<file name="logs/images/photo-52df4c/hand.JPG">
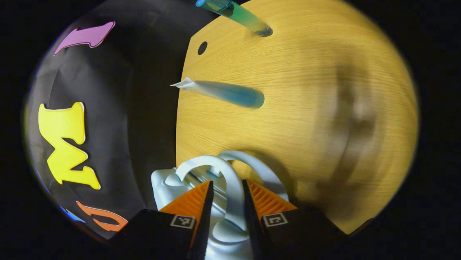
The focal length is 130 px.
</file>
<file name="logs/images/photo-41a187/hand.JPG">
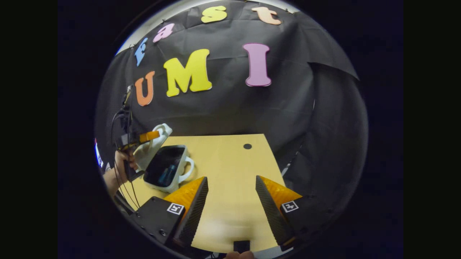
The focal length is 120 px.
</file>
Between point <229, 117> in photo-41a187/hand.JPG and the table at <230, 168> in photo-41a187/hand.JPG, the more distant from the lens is point <229, 117> in photo-41a187/hand.JPG.
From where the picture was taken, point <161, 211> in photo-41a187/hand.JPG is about 6.5 centimetres away.
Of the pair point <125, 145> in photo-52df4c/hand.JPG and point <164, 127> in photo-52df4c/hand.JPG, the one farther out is point <164, 127> in photo-52df4c/hand.JPG.
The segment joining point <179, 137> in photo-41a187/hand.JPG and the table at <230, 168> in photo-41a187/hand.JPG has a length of 56.5 centimetres.
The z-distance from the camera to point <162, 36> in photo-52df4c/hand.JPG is 29.2 centimetres.
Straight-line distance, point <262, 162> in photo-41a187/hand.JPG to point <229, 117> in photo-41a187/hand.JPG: 42.3 centimetres.
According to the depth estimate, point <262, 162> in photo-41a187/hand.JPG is 61.9 centimetres from the camera.
